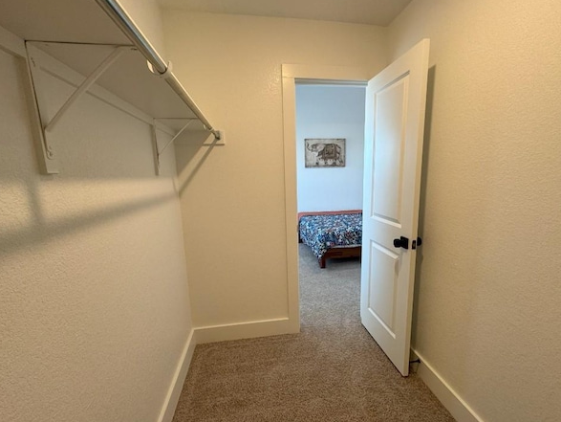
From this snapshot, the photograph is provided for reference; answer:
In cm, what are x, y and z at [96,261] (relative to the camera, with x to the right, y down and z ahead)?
(-62, 17, 85)

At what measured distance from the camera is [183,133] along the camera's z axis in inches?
70.4

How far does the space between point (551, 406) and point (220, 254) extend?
6.03ft

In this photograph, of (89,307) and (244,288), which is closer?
(89,307)

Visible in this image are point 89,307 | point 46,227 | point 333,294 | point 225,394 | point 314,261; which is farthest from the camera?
point 314,261

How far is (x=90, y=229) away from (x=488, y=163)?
159 centimetres

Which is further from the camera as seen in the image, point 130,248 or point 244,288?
point 244,288

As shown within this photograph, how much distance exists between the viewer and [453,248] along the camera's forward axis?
1309 mm

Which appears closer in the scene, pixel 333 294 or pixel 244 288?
pixel 244 288

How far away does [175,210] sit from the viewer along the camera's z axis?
175 centimetres

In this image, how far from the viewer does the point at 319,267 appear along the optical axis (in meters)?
3.49

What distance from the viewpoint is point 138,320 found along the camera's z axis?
1104 mm

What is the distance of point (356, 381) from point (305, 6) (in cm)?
242

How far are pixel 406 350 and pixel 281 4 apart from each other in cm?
232

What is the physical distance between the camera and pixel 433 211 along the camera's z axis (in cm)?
144

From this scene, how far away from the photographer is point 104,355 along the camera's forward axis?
2.81 ft

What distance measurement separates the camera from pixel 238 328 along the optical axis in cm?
202

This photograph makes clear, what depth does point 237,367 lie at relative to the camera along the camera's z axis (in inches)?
68.0

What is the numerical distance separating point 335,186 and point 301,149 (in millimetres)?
1004

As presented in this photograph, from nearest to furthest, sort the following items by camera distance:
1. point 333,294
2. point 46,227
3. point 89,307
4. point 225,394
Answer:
point 46,227
point 89,307
point 225,394
point 333,294

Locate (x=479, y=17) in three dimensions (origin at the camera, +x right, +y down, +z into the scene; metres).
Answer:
(0.89, -0.86, 1.13)

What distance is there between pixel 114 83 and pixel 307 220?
343 centimetres

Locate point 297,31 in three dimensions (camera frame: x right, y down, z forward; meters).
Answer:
(0.12, -1.24, 1.77)
